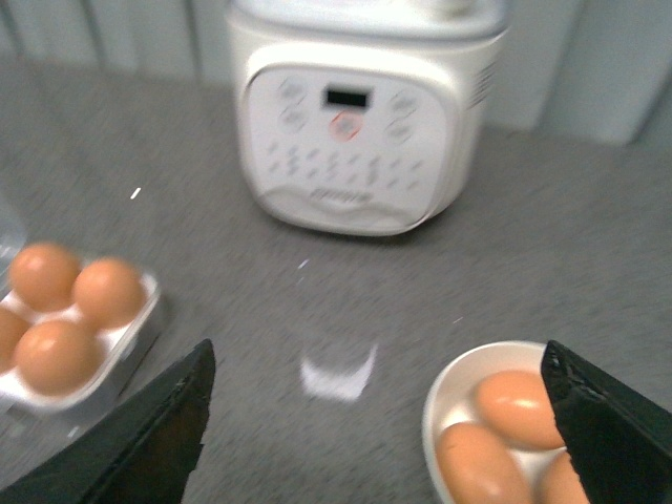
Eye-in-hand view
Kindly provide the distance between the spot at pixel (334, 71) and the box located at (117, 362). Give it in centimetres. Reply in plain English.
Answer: That's roughly 22.3cm.
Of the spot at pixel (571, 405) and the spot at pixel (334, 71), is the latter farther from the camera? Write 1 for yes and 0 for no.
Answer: 1
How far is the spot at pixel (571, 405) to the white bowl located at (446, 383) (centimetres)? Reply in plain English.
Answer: Estimated: 14.6cm.
